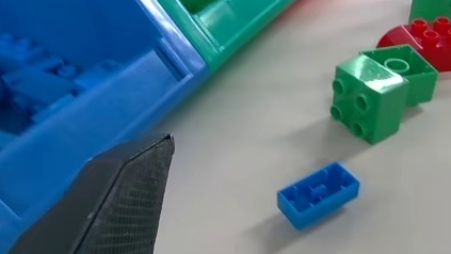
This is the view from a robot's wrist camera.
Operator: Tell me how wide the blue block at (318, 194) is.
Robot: Just about 18 mm.
